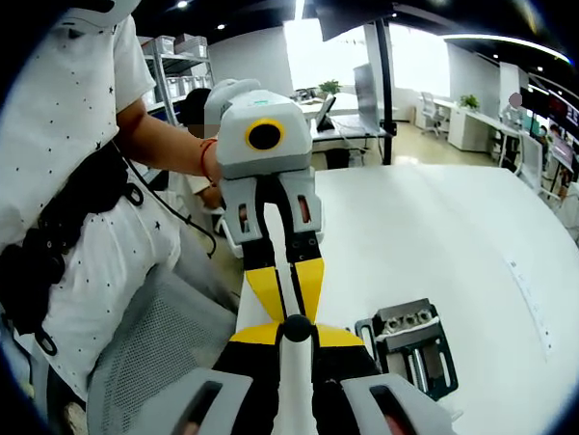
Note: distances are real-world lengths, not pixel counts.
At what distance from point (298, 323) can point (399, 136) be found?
374.9 centimetres

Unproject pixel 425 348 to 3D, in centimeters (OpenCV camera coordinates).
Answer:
(17.8, 16.9, 18.2)

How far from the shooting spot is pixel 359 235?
410 millimetres

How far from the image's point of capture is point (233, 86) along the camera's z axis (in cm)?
14.5

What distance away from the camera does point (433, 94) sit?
2.985 meters

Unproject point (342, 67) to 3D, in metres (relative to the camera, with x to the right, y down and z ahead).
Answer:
(1.003, -2.908, 3.076)

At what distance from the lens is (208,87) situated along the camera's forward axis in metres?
2.317

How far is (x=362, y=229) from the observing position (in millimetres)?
424

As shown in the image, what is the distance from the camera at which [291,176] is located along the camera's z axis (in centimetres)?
17.9

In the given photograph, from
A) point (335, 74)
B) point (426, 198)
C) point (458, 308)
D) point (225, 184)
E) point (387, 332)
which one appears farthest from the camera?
point (335, 74)

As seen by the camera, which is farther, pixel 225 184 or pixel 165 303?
pixel 165 303

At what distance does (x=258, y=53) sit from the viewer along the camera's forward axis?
3.045 metres

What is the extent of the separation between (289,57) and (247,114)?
13.849ft

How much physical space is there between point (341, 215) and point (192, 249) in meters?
0.331

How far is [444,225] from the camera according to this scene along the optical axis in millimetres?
383

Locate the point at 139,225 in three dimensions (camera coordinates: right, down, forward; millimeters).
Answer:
(-178, 7, 196)

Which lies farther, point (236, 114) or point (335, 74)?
point (335, 74)

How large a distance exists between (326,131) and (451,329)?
27.56 inches

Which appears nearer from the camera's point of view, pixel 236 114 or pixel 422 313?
pixel 236 114

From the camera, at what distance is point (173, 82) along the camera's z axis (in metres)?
1.498

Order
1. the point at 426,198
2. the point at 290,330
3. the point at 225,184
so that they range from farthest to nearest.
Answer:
the point at 426,198 → the point at 225,184 → the point at 290,330

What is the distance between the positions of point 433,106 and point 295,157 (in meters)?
4.133

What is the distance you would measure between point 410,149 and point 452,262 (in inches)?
113.68
